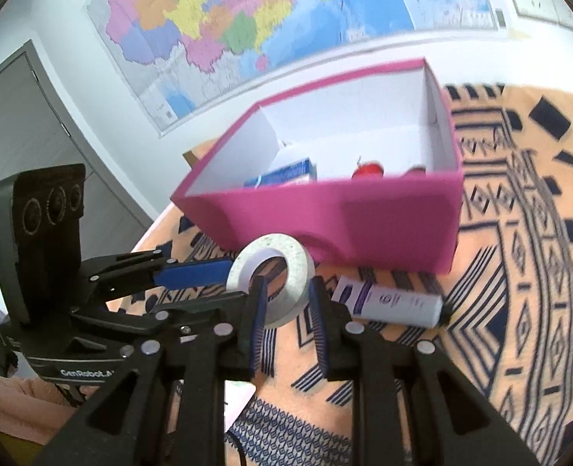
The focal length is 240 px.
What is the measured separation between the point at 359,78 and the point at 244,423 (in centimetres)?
41.7

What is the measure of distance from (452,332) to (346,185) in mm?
134

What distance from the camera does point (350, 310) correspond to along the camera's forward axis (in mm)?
176

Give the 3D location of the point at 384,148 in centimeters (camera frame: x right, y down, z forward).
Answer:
(13.6, -11.7, 29.8)

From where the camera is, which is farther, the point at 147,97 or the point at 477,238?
the point at 147,97

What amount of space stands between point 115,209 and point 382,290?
1.506 m

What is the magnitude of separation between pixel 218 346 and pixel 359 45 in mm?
395

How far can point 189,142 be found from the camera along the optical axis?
655mm

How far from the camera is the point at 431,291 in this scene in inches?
6.41

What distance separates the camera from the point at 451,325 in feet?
0.448

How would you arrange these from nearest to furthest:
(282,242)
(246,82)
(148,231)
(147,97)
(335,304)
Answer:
(335,304)
(282,242)
(246,82)
(148,231)
(147,97)

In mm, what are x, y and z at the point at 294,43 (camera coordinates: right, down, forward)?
(14, -313, 303)

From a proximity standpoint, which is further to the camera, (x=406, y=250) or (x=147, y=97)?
(x=147, y=97)

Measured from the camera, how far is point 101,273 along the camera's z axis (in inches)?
5.00

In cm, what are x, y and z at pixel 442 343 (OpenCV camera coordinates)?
(11.3, 8.1, 13.2)

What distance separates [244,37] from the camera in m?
0.322

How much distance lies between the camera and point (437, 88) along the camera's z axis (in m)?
0.161

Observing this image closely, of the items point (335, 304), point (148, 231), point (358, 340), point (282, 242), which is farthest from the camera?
point (148, 231)

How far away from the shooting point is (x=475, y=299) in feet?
0.446

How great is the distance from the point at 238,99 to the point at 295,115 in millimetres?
173

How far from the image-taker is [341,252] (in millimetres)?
203

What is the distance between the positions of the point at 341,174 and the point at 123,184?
1.408m

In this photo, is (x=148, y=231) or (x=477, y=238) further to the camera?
(x=148, y=231)
